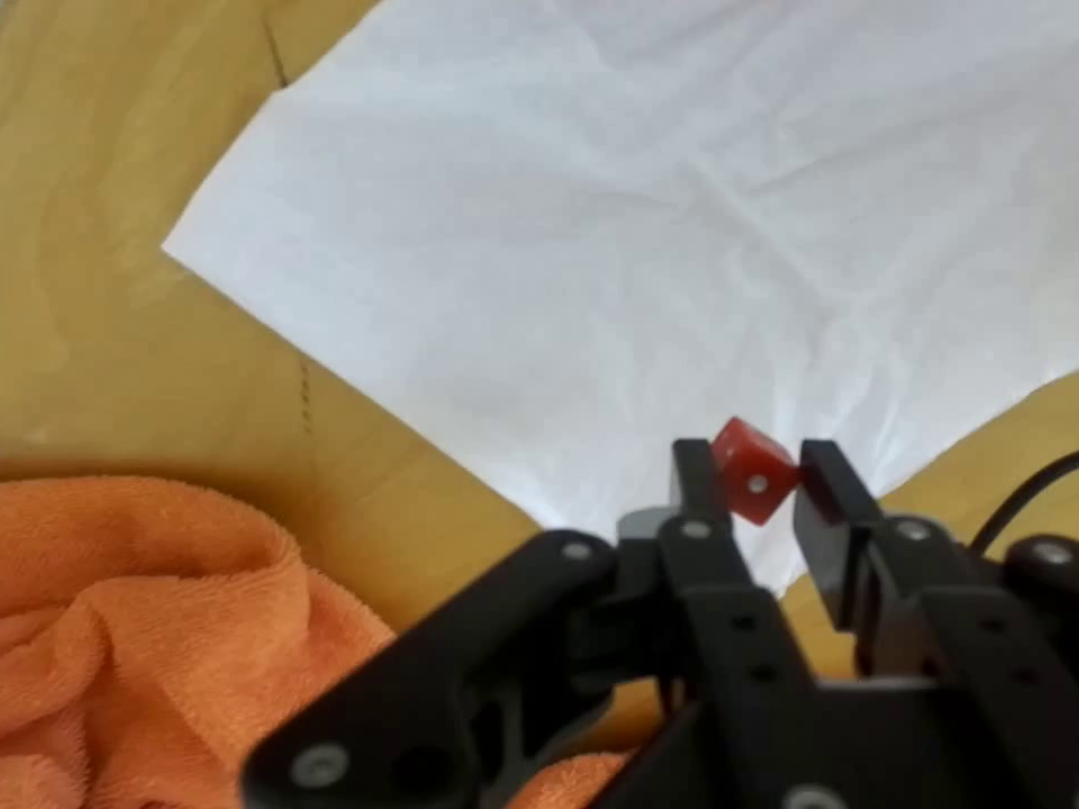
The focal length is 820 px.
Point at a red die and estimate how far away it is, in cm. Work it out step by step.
Position in the image: (750, 456)
Opposite edges: (712, 442), (783, 499)
Apparent size = sqrt((783 - 712)^2 + (499 - 442)^2) = 91 px
Real size ≈ 1.8 cm
Distance from the camera = focal length * real size / apparent size = 820 * 1.8 / 91 = 16.2 cm
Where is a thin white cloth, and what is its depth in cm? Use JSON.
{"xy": [620, 220], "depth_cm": 21.4}
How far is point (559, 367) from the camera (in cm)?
23.1
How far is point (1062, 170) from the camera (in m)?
0.217
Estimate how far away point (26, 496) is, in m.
0.224
